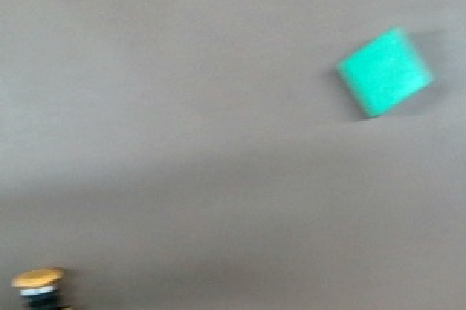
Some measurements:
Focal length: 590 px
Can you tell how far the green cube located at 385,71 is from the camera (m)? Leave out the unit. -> 0.44
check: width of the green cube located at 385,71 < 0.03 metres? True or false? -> false
